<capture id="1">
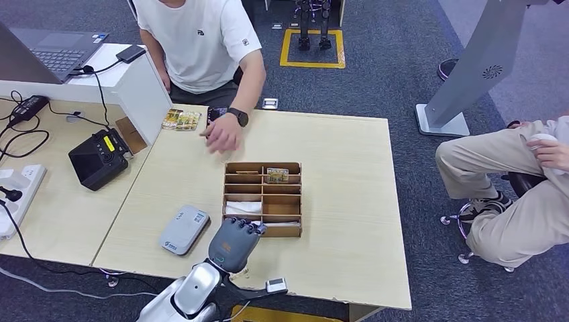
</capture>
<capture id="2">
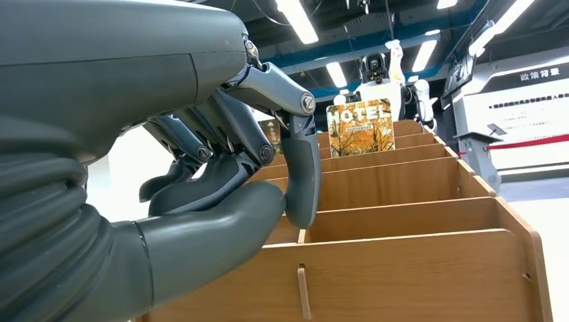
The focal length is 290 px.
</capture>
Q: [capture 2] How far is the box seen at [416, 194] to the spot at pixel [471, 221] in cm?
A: It's about 4.8 centimetres.
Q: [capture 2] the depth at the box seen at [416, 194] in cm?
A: I'd estimate 18.3 centimetres.
